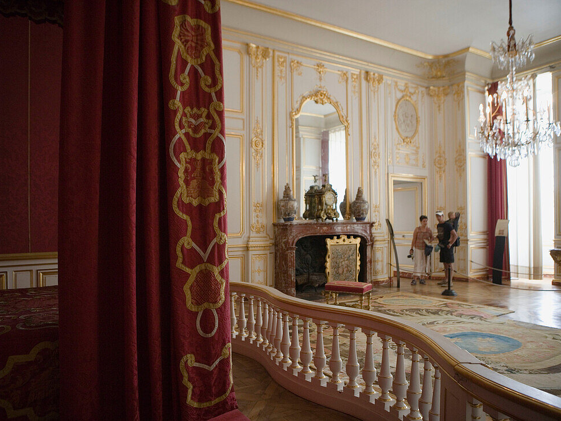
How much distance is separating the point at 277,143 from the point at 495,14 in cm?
439

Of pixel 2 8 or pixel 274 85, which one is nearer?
pixel 2 8

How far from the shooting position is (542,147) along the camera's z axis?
6.10 meters

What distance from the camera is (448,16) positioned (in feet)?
22.1

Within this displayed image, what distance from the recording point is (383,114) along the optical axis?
8114 mm

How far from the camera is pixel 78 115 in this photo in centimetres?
143

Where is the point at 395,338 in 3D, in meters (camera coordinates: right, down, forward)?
(0.66, 0.74, 2.21)

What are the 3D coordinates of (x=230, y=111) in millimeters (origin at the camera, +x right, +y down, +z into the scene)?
(-824, -1622, 6221)

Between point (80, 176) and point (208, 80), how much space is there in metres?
0.66

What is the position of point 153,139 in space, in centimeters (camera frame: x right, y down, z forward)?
(-51, -28, 152)

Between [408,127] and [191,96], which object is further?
[408,127]

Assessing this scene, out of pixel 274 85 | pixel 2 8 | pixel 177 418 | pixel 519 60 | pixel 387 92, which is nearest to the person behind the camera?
pixel 177 418

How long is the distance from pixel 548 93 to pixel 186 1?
931cm

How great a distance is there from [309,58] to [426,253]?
14.6 ft

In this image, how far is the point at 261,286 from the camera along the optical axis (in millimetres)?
3438

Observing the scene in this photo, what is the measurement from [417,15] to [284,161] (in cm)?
342

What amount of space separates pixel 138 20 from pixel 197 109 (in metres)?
0.41

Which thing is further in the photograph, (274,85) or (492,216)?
(492,216)

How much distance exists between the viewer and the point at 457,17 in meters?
6.77

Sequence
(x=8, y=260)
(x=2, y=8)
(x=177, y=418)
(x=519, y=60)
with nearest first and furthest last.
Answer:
(x=177, y=418), (x=2, y=8), (x=8, y=260), (x=519, y=60)

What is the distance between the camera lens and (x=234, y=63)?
6293mm

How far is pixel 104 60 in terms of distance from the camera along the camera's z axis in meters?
1.54

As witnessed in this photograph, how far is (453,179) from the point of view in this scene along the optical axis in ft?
28.6
